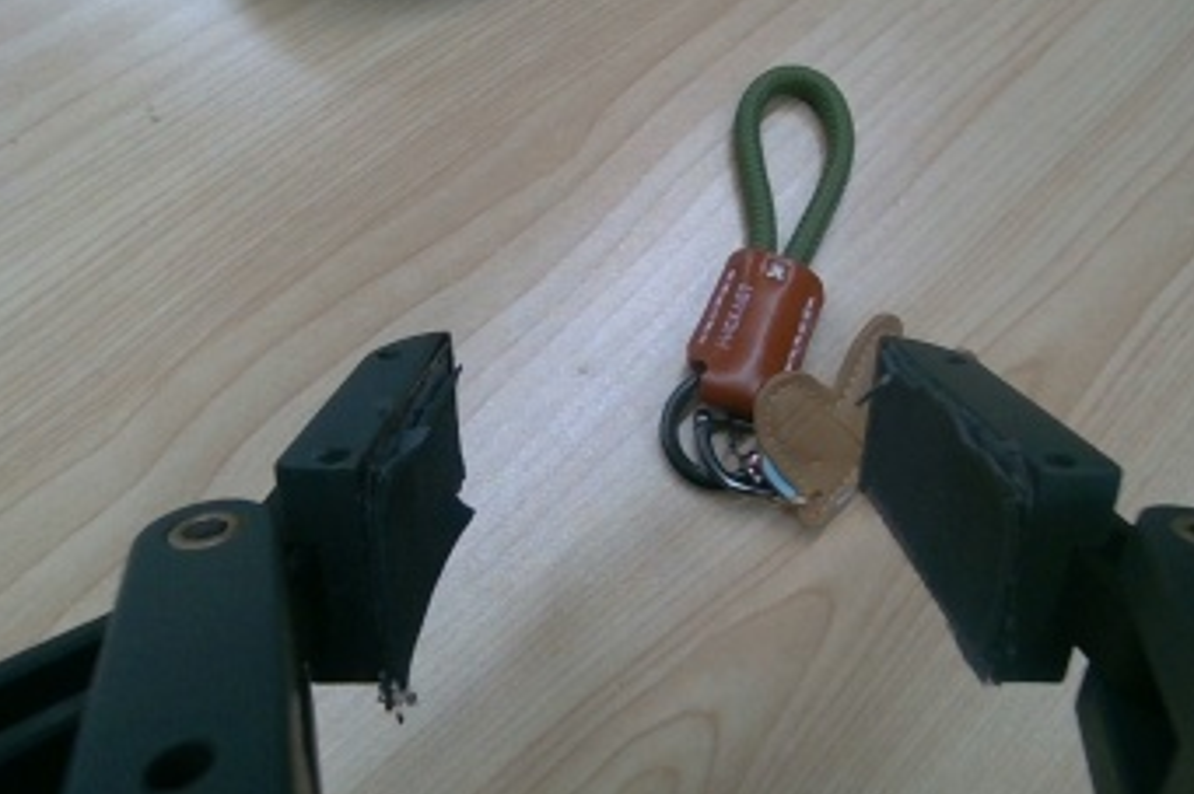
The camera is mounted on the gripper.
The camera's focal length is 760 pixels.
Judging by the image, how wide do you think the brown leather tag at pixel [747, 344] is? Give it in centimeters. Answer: 2.5 centimeters wide.
